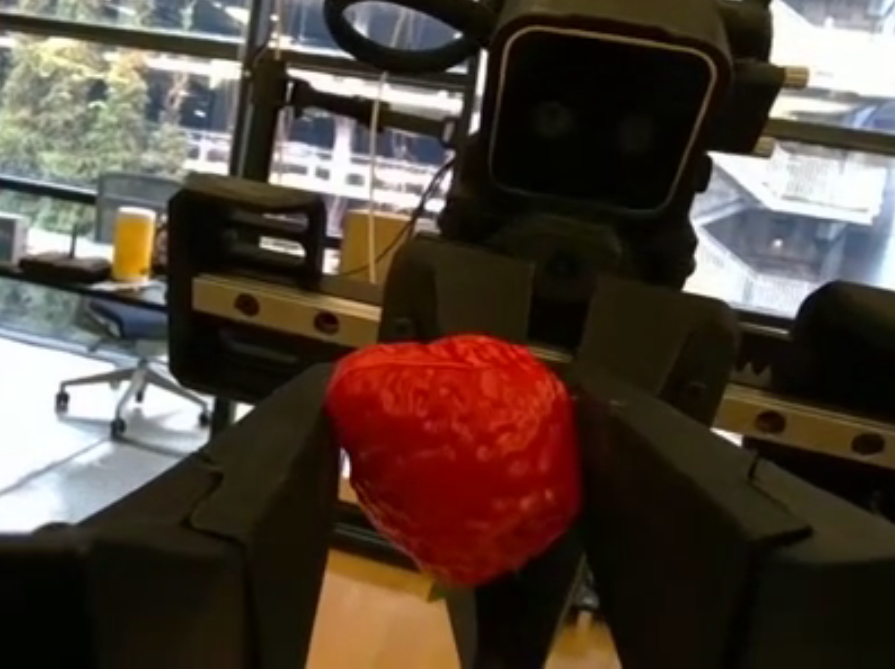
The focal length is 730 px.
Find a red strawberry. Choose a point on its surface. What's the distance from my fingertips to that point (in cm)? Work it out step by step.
Where the fingertips would meet: at (457, 398), depth: about 11.0 cm
Red strawberry: at (452, 408), depth: about 9.3 cm
Forward = object depth - fingertip depth = 9.3 - 11.0 = -1.7 cm
Right of the fingertips: about -0.2 cm
Down from the fingertips: about -0.2 cm
Distance = sqrt(forward^2 + right^2 + down^2) = sqrt((-1.7)^2 + (-0.2)^2 + (-0.2)^2) = 1.7 cm
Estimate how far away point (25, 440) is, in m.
2.733
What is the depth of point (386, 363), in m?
0.098
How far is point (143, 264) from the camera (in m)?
2.192
